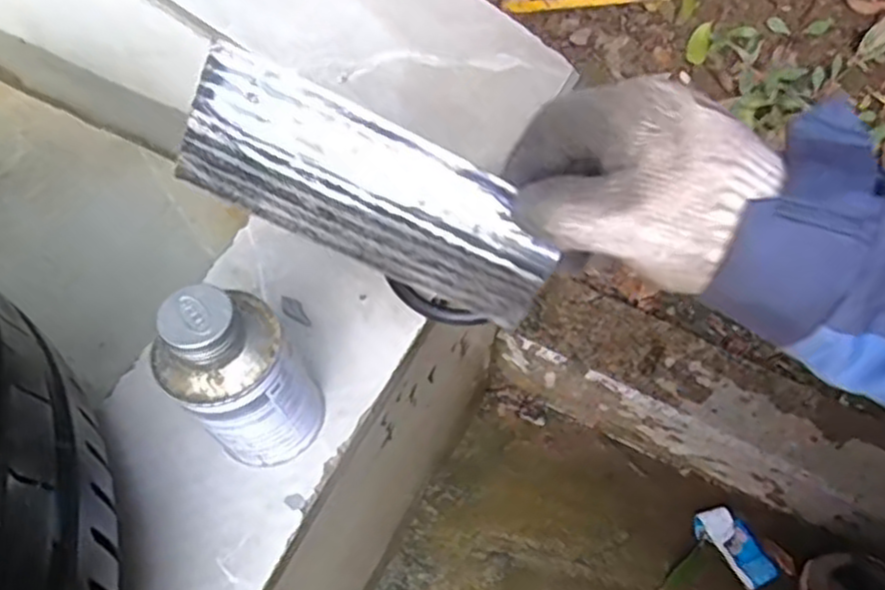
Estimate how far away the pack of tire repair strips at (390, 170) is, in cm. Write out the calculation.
Endpoints: (192, 97), (553, 273)
Physical size ≈ 19.1 cm
Apparent size = √((553 - 192)² + (273 - 97)²) = 402 px
Focal length ≈ 740 px
Depth = focal length · physical size / apparent size = 740 · 19.1 / 402 = 35.2 cm
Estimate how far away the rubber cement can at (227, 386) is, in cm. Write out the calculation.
Endpoints: (166, 299), (312, 444)
Physical size ≈ 10.8 cm
Apparent size = √((312 - 166)² + (444 - 299)²) = 206 px
Depth = focal length · physical size / apparent size = 740 · 10.8 / 206 = 38.8 cm
